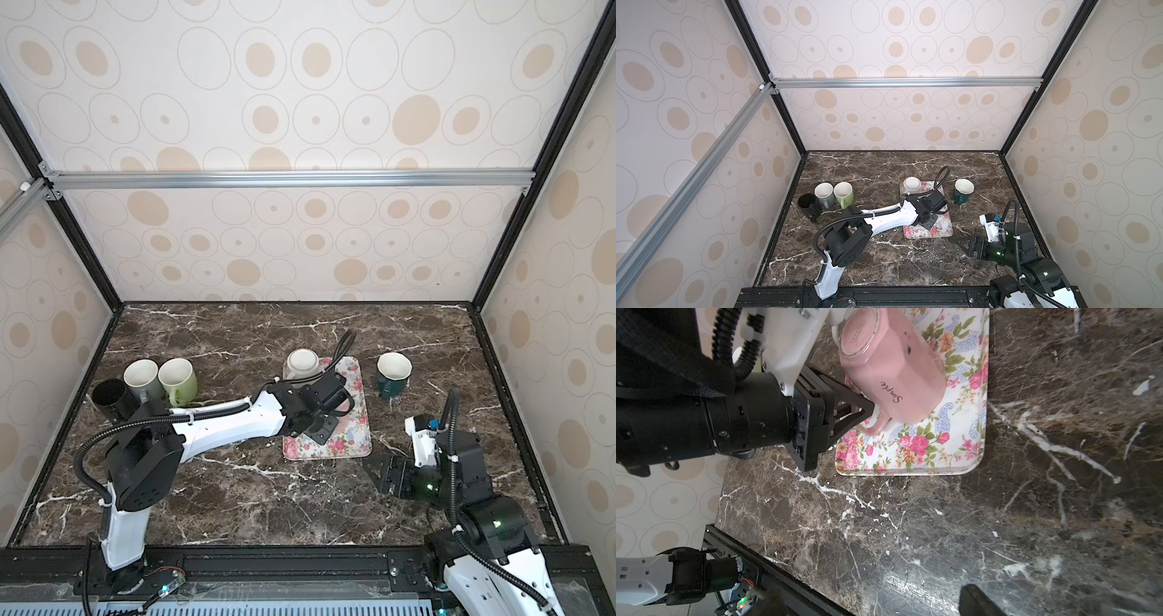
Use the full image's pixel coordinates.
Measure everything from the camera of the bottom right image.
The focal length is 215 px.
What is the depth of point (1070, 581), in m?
0.167
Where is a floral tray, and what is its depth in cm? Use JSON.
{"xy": [949, 451], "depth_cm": 24.0}
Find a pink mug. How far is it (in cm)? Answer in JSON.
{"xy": [892, 364], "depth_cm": 19.7}
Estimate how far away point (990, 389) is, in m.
0.227
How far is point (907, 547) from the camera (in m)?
0.256
